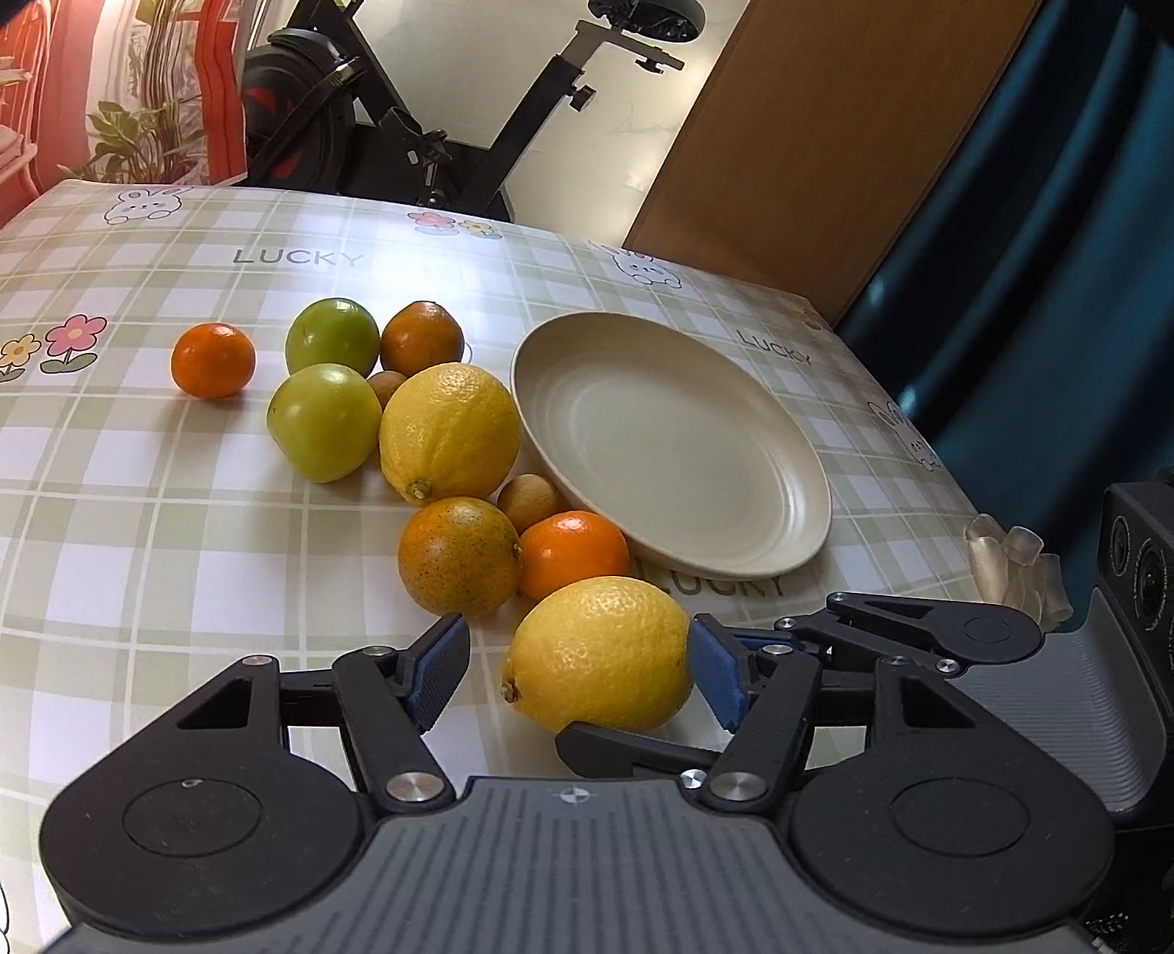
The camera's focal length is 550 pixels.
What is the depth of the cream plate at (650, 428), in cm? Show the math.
Actual size ~ 18.9 cm
Edge pixels: (528, 334), (811, 557)
Size in pixels = sqrt((811 - 528)**2 + (557 - 334)**2) = 360 px
Depth = focal length * actual size / size in pixels = 550 * 18.9 / 360 = 28.9 cm
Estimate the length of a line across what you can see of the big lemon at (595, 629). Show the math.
Actual size ~ 4.2 cm
Edge pixels: (595, 577), (596, 724)
Size in pixels = sqrt((596 - 595)**2 + (724 - 577)**2) = 147 px
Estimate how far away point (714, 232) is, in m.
0.642
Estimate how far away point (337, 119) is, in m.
0.844
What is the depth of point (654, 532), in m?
0.258
